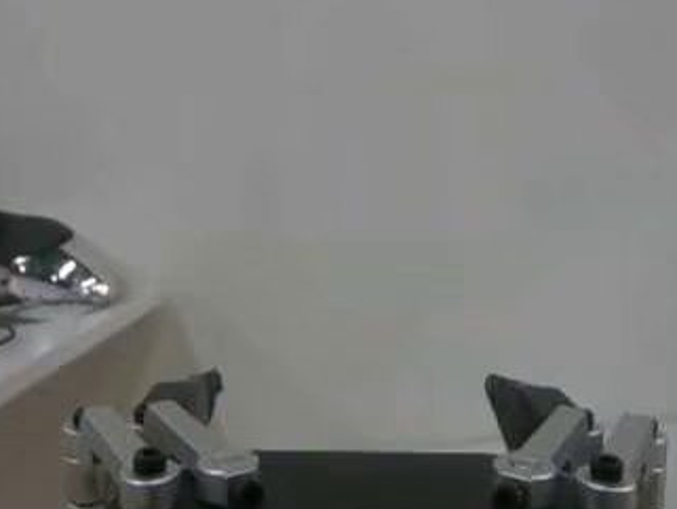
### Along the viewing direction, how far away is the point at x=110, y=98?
742 millimetres

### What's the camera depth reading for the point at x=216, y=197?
739 millimetres

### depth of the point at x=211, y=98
723 millimetres

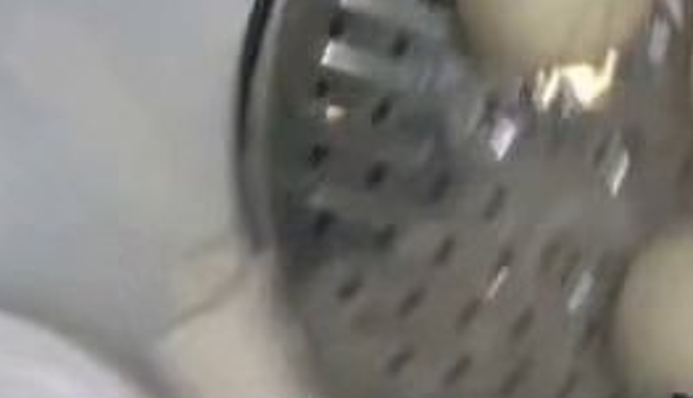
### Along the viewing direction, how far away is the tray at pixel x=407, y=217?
336 millimetres

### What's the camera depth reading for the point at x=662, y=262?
337 millimetres

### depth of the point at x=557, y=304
351 millimetres

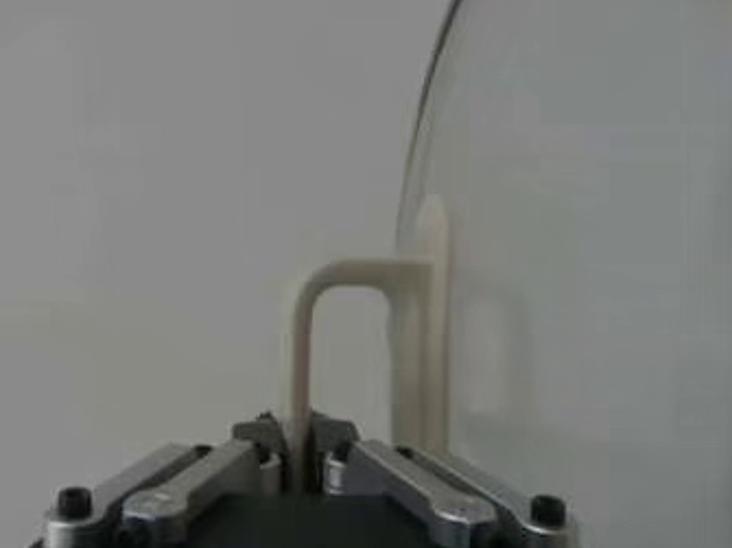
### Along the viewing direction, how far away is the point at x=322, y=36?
582 millimetres

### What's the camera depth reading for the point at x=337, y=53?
583 millimetres

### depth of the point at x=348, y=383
609 millimetres

